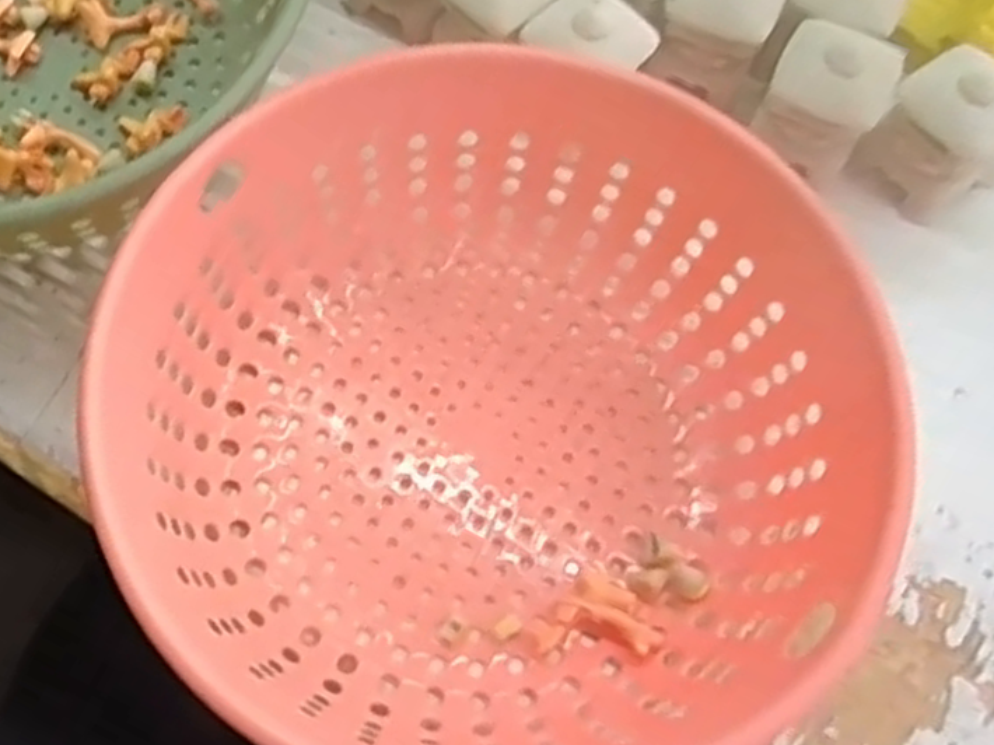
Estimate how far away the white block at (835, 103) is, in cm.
38.8
